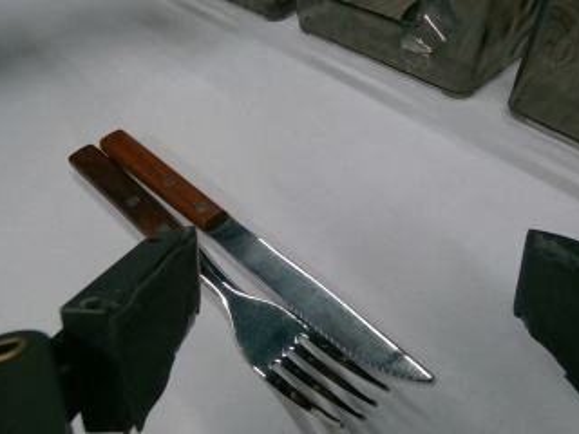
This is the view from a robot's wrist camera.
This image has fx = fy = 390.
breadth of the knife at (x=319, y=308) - 0.5 inches
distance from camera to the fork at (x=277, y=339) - 5.6 inches
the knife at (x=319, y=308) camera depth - 5.9 inches
